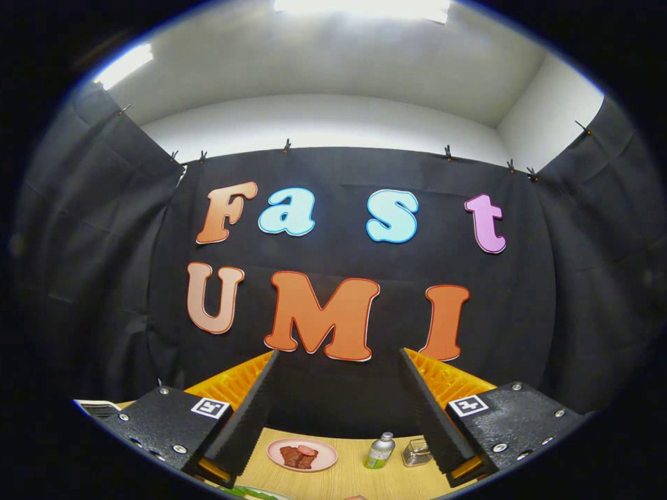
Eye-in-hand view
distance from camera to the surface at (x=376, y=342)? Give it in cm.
About 67.4 cm.
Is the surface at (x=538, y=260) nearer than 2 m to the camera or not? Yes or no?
Yes.
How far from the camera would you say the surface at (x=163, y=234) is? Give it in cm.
About 96.4 cm.
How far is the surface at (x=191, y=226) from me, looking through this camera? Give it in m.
About 0.969 m.
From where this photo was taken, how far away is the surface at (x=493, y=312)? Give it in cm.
About 66.4 cm.
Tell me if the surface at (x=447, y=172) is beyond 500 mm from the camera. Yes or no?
Yes.
